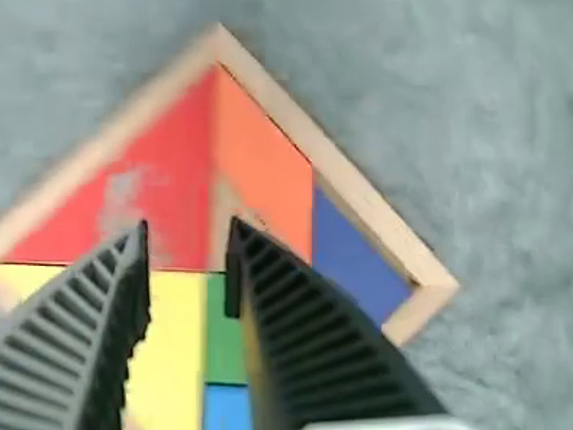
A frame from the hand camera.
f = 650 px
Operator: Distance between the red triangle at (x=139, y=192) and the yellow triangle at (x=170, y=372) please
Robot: Close to 5.9 centimeters.
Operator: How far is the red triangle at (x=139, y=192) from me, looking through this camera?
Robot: The depth is 20.6 centimeters.
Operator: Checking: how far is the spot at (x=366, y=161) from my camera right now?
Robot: Close to 21.3 centimeters.
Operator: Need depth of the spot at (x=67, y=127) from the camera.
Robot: Maybe 20.7 centimeters.
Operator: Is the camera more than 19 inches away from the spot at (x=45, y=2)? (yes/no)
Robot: No
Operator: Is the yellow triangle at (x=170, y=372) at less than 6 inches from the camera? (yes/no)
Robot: No
